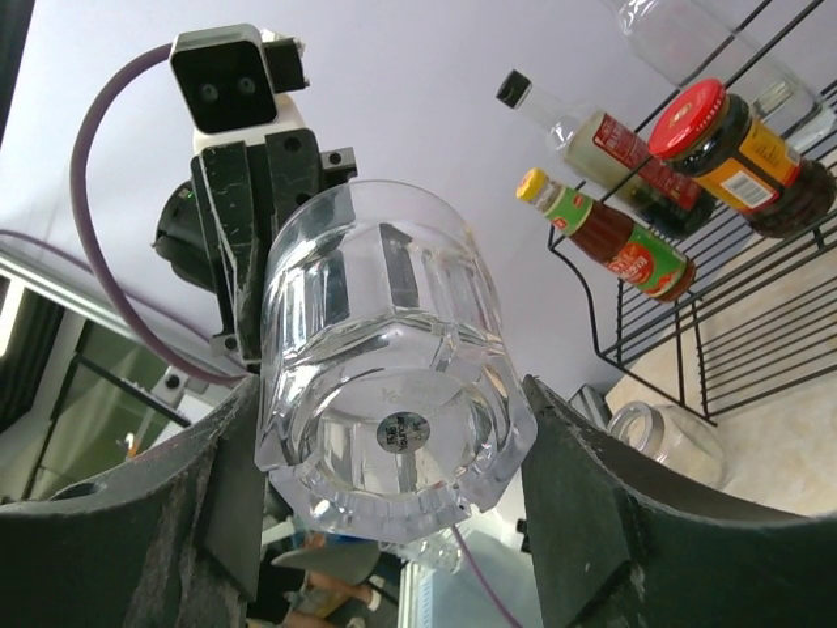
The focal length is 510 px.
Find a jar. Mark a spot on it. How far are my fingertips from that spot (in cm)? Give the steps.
Where the fingertips would meet: at (405, 388), depth ~ 14.9 cm
Jar: at (708, 136), depth ~ 36.9 cm
Ahead = object depth - fingertip depth = 36.9 - 14.9 = 22.0 cm
Right of the fingertips ~ 21.5 cm
Down from the fingertips ~ -15.2 cm
Distance = sqrt(ahead**2 + right**2 + down**2) = sqrt(22.0**2 + 21.5**2 + (-15.2)**2) = 34.3 cm
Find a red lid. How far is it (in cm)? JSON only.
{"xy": [696, 107], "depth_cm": 37.6}
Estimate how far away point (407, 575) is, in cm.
104.7
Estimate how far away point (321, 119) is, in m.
0.68
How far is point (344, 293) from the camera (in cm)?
12.2
